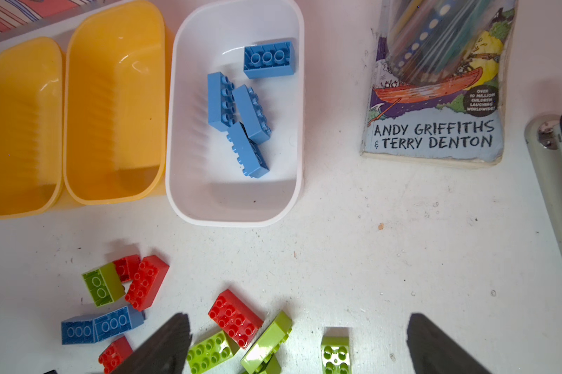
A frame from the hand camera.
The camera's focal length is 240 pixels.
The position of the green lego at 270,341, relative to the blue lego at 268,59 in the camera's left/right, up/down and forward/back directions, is 0.8 cm right, 32.1 cm down and 4.1 cm back.
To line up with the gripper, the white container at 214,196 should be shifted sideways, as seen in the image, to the right.
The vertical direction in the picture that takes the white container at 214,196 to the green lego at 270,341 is down.
